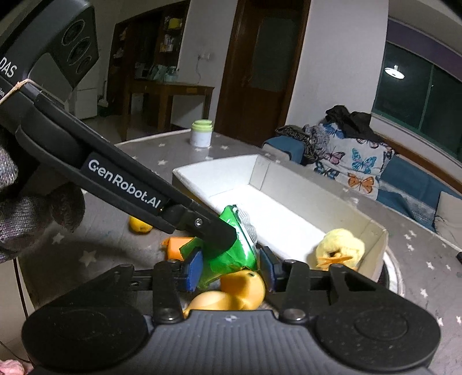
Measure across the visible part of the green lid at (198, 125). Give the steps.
Actual span ~ 6.1 cm
Opposite edges: (191, 125), (212, 125)
Span in pixels = 212 - 191 = 21 px
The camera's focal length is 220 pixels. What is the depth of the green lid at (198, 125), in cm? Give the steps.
Depth = focal length * actual span / span in pixels = 220 * 6.1 / 21 = 63.9 cm
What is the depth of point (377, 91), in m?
1.448
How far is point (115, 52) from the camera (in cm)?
302.7
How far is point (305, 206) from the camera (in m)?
0.362
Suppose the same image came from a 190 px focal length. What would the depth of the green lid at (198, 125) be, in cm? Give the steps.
Depth = focal length * actual span / span in pixels = 190 * 6.1 / 21 = 55.2 cm
